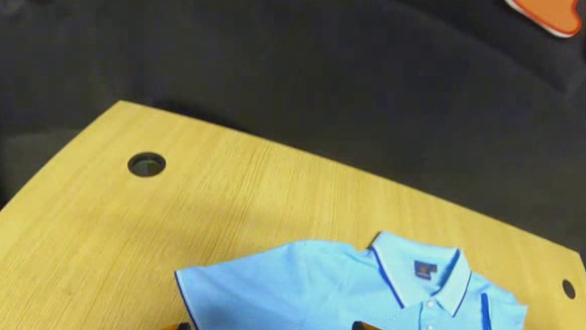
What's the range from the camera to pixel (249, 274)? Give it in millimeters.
343 millimeters.
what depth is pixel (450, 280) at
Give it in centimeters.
39.4 centimeters.
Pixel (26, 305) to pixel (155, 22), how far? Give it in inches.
18.5 inches.
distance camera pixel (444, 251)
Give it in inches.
17.6 inches.
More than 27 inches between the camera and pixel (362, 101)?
No.
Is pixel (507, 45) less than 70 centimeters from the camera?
Yes.
